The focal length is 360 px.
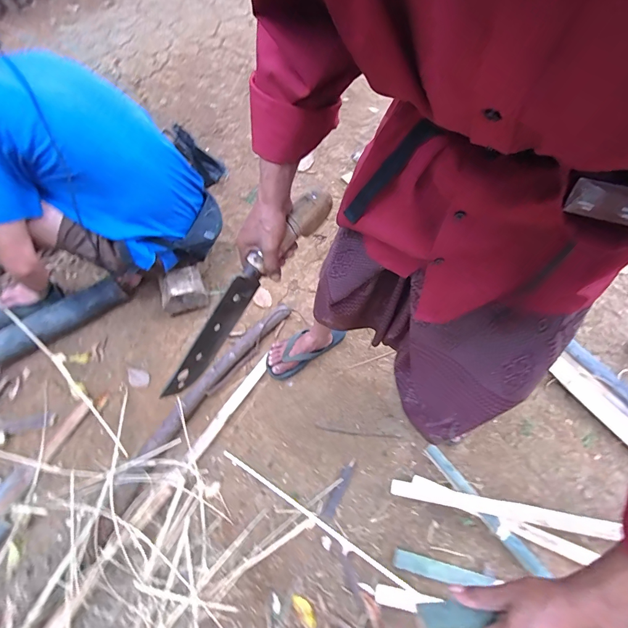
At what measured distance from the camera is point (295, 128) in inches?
15.73

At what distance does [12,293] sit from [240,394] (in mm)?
769

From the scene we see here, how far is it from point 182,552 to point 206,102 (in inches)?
71.05

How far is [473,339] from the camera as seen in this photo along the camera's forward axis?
2.015ft

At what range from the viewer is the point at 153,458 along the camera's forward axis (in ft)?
2.976

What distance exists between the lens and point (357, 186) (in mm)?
490

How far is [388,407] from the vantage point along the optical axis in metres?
1.023

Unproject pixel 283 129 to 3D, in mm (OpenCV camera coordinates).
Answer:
(-34, -206, 402)

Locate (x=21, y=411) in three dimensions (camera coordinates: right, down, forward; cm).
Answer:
(-82.9, 27.7, 101.9)

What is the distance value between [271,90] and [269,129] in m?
0.038

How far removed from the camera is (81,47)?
1.942 m

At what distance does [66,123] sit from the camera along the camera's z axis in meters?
0.787

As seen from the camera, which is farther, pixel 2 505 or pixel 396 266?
pixel 2 505

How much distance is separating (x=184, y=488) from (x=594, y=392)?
3.741 feet

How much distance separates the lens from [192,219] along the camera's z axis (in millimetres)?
1065

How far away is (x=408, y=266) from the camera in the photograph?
1.820 feet

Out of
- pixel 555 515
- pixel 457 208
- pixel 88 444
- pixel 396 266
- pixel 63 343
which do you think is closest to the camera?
pixel 457 208

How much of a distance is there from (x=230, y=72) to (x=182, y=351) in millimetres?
1510

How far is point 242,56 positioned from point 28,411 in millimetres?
1885

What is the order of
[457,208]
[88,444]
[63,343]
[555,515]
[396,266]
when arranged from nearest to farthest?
1. [457,208]
2. [396,266]
3. [555,515]
4. [88,444]
5. [63,343]

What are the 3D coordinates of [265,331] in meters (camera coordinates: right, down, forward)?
(-0.151, 0.055, 1.121)

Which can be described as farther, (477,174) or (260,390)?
(260,390)

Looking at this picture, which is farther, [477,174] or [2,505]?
[2,505]
